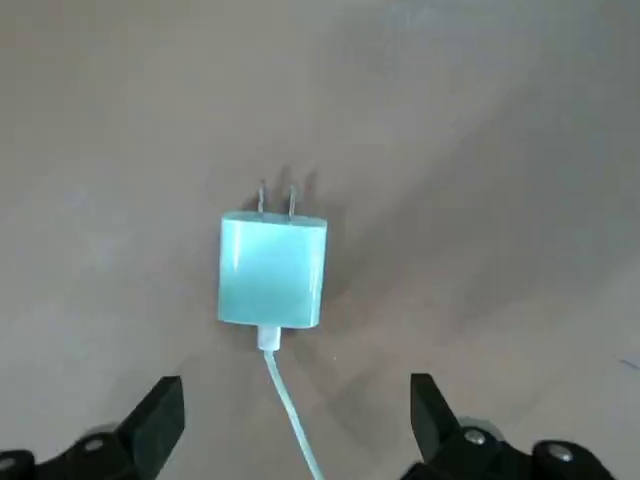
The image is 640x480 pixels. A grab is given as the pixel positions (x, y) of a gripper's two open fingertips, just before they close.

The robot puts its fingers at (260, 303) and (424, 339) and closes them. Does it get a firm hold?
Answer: No

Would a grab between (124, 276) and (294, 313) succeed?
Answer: No

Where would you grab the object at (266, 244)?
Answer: [[203, 257], [346, 269]]

